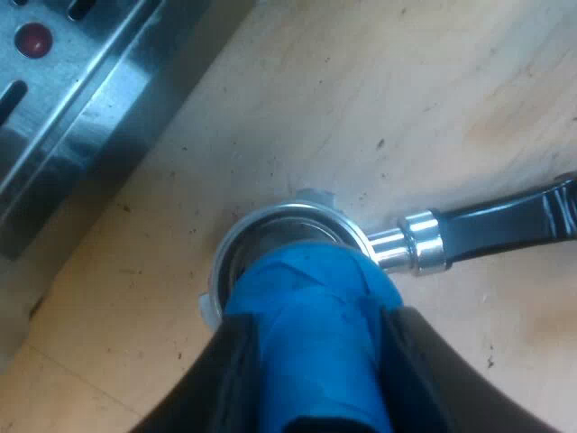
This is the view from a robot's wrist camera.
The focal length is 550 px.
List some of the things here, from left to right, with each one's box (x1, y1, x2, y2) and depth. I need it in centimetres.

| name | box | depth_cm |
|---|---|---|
| silver espresso machine | [0, 0, 254, 372] | 16.7 |
| metal portafilter | [200, 172, 577, 328] | 21.1 |

